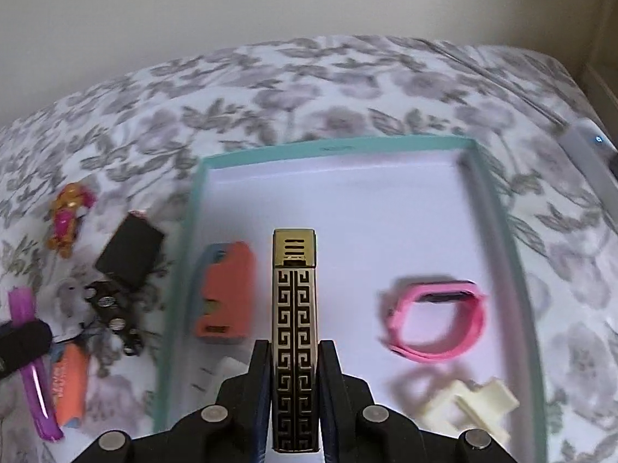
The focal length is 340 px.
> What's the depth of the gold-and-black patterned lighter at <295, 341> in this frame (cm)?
11.0 cm
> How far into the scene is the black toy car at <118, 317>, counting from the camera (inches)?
8.5 in
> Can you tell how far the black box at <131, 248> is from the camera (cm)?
23.9 cm
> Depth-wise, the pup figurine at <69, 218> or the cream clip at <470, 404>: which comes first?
the cream clip
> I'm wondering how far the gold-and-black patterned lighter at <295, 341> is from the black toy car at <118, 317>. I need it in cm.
16.3 cm
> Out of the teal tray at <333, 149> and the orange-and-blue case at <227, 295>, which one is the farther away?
the teal tray
